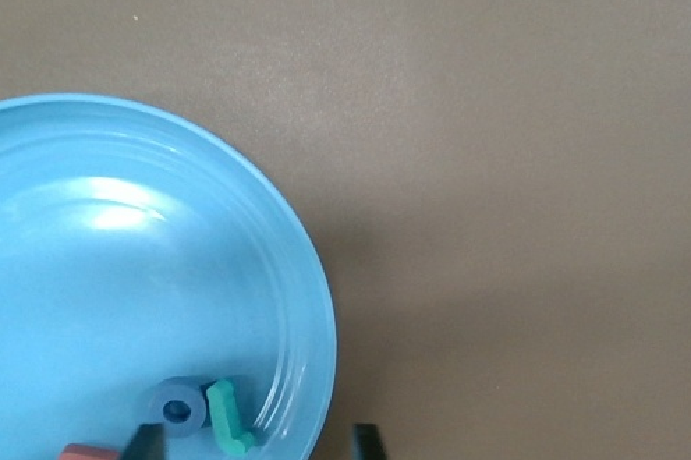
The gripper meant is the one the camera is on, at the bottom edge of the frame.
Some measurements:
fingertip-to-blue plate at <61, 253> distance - 0.12 m.
